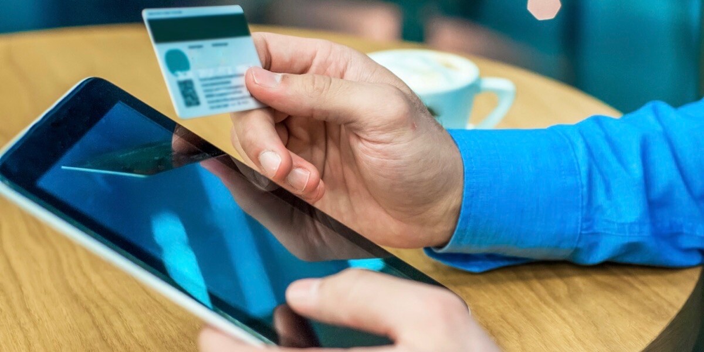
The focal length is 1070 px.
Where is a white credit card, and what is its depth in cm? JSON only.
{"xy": [204, 57], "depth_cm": 53.2}
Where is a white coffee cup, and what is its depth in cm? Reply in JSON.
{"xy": [447, 84], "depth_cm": 65.0}
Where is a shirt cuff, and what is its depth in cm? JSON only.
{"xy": [514, 200], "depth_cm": 58.9}
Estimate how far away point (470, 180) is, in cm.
58.6
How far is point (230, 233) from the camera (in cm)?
49.0
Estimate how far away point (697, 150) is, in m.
0.604
